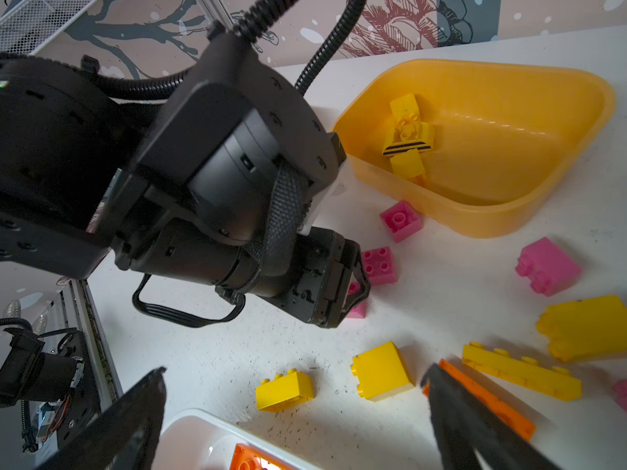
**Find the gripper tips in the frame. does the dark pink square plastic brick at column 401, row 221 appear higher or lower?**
Higher.

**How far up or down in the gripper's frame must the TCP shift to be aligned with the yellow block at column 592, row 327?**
Down: 44 millimeters.

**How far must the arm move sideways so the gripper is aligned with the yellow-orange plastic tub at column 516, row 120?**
Right: 246 millimeters.

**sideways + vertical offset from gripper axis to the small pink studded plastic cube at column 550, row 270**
Right: 193 millimeters and down: 27 millimeters.

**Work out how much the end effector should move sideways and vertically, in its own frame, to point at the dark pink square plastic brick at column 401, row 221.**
Right: 122 millimeters and down: 39 millimeters.

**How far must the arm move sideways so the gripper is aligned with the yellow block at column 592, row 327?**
Right: 196 millimeters.

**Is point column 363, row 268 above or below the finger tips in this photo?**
Above.

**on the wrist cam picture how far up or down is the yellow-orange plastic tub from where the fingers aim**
Up: 59 millimeters.

